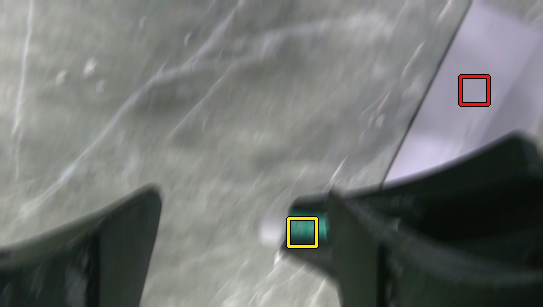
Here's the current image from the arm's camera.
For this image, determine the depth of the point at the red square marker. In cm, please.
30.4
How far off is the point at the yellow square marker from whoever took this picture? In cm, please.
18.7
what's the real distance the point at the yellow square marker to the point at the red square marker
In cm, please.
22.2
